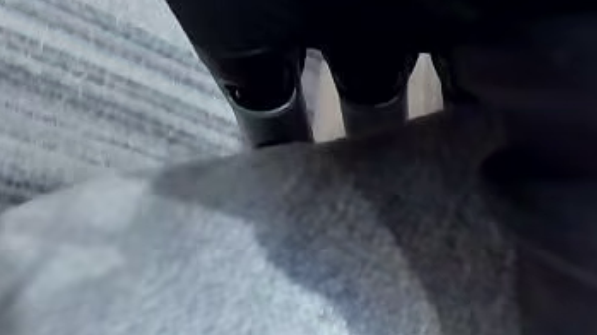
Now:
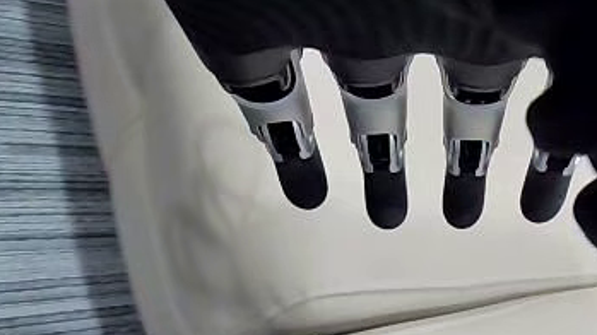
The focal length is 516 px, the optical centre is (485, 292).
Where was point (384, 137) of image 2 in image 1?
moved
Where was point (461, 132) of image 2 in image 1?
moved
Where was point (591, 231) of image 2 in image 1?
on the gripper
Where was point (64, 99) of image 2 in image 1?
out of view
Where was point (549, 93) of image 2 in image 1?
on the gripper
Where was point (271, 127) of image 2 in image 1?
on the gripper
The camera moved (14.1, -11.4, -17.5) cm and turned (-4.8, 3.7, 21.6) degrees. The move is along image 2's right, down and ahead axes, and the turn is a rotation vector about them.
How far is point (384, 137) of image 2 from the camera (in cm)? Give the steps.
Match in image 1: it moved, so can't triangulate
Depth by eye ≈ 14.6 cm
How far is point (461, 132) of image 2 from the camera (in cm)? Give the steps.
Match in image 1: it moved, so can't triangulate
Depth by eye ≈ 14.6 cm
